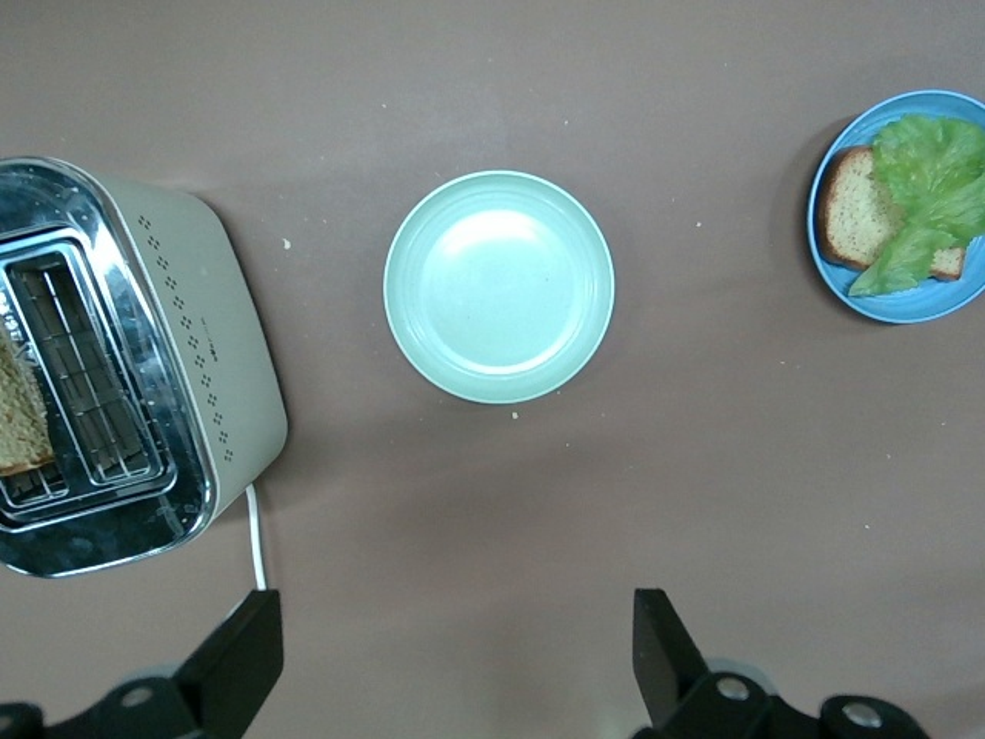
Input: If the toaster were slid right in the camera's view with the gripper held still, would the two get closer?
Output: Yes
Input: If arms enter from the left and right edges of the photo and the nearer arm always does the grasp, should the left arm take the toaster?
Output: Yes
